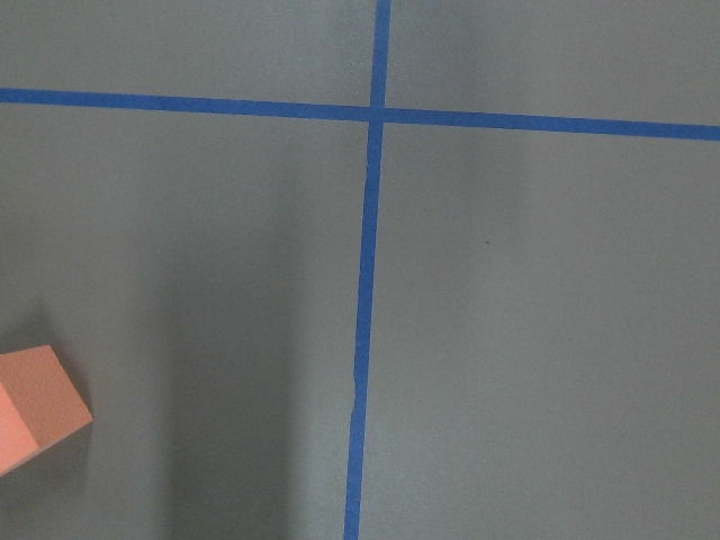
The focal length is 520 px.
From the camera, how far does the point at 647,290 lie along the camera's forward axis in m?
0.359

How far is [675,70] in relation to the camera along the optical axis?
14.18 inches

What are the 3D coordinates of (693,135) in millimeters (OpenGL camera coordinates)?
(232, 92, -359)

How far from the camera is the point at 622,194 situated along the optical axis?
1.179 ft

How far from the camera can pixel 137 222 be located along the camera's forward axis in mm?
357

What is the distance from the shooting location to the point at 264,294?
0.357m

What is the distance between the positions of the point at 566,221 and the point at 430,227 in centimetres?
9.4

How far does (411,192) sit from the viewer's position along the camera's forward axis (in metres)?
0.359

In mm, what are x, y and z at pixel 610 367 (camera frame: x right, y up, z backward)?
(173, -69, -358)

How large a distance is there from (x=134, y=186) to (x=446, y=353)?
0.800 ft

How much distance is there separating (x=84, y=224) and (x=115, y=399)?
123mm

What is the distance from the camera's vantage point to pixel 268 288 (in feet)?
1.172

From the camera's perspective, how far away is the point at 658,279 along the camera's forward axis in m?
0.359

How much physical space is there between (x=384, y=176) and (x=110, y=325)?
21.4 cm

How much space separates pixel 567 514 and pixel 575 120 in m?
0.272

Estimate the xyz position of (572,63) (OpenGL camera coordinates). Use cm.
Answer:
(14.7, 14.2, -36.0)

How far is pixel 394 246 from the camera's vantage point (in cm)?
35.8

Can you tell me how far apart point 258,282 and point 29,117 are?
19.6 centimetres
